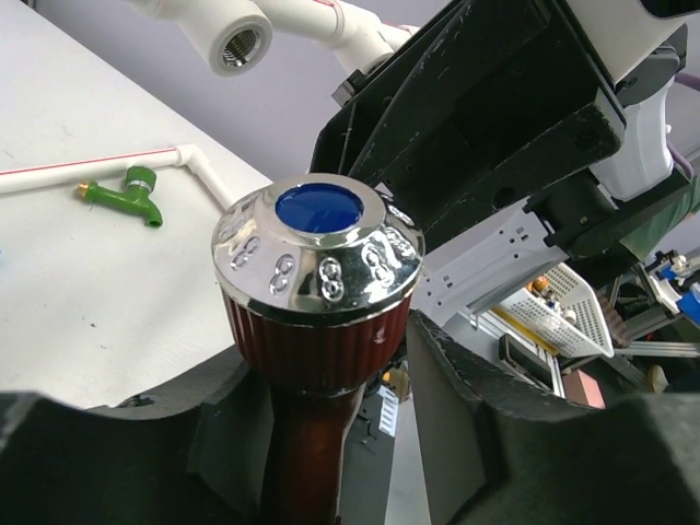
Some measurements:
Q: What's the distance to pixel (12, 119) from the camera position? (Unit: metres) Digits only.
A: 0.557
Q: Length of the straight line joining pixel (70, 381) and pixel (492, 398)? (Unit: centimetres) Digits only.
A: 47.8
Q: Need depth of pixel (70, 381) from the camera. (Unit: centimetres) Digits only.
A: 42.7
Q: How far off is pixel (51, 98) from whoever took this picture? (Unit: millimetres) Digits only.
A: 615
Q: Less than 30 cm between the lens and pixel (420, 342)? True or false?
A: True
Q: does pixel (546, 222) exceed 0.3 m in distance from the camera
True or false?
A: True
